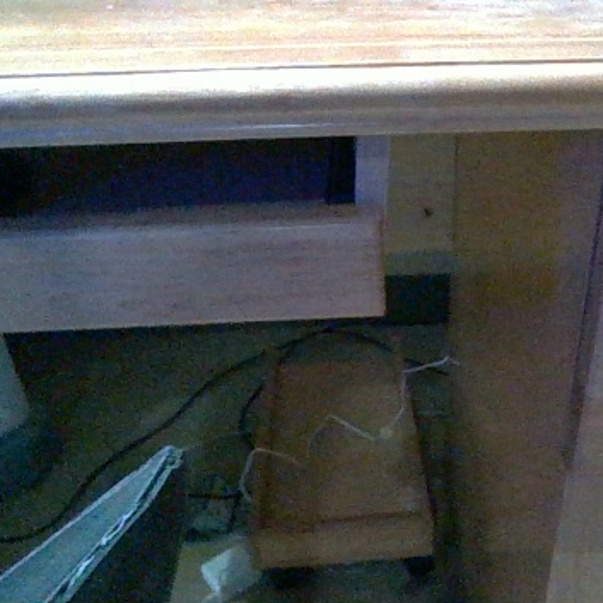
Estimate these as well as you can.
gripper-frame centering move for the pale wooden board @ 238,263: 3.1 inches left, 2.1 inches down
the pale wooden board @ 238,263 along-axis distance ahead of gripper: 7.3 inches
